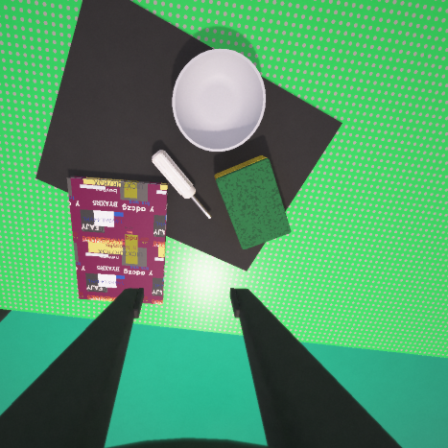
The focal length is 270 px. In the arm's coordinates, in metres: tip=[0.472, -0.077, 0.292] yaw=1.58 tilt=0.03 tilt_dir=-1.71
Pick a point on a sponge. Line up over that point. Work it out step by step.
Sponge: pixel (253, 201)
Where the gripper would land: (192, 184)
Offset right in the picture ≈ 0.081 m
Offset up in the picture ≈ -0.017 m
Picture right, in the arm's axes = (cos(yaw), sin(yaw)) = (cos(1.58), sin(1.58)) = (-0.009, 1.000)
Picture up, in the arm's axes = (-sin(yaw), cos(yaw)) = (-1.000, -0.009)
Move = offset right × picture right + offset up × picture up = 0.081 × (-0.009, 1.000) + (-0.017) × (-1.000, -0.009) = (0.016, 0.081) m
New position = tip + move = (0.472, -0.077) + (0.016, 0.081) = (0.488, 0.004) m
Length of the move = √(0.016² + 0.081²) = 0.083 m
Already lined up (within 0.02 m)? 0.083 ≥ 0.02, so no
